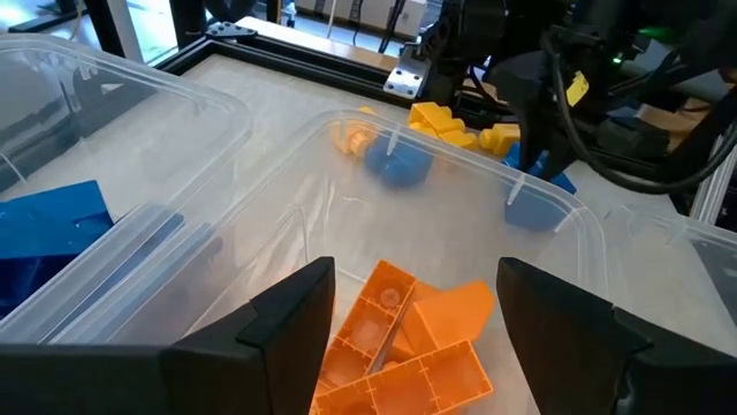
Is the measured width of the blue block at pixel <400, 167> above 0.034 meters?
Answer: yes
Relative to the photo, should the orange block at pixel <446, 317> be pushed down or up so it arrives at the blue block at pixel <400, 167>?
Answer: up
